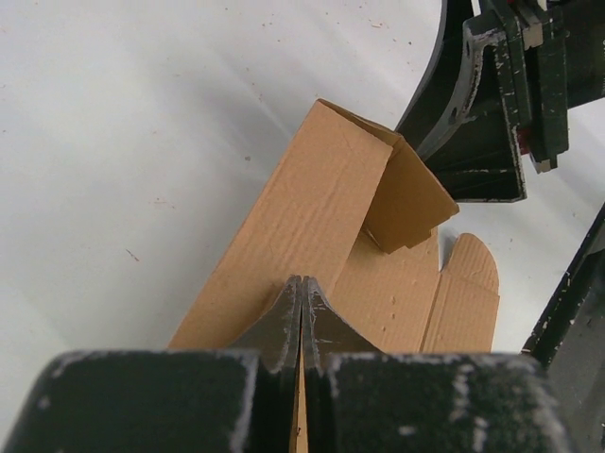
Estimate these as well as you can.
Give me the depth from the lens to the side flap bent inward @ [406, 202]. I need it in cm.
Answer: around 23.0 centimetres
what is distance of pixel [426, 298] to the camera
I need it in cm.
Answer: around 27.1 centimetres
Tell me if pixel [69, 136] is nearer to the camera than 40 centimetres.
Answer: yes
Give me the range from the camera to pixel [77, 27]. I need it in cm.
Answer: around 27.4 centimetres
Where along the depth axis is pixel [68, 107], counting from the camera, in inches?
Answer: around 9.8 inches
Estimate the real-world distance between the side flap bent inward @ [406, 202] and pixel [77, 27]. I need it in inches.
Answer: around 10.8 inches
